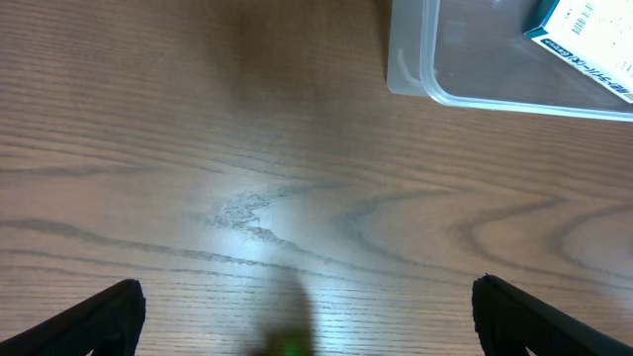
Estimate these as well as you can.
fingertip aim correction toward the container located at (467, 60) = right by 123 millimeters, up by 43 millimeters
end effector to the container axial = 210 millimeters
